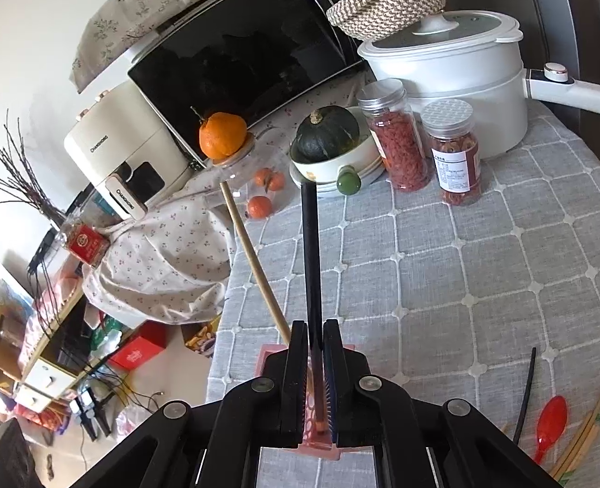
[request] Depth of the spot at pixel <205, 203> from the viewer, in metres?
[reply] Approx. 0.552 m
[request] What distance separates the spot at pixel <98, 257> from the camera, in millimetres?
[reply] Approx. 609 mm
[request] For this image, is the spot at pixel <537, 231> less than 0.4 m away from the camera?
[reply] Yep
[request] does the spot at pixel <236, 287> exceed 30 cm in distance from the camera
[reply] Yep
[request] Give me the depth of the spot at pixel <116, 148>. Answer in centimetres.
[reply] Approx. 47.7 cm
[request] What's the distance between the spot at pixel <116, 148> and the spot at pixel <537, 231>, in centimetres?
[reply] Approx. 70.6 cm
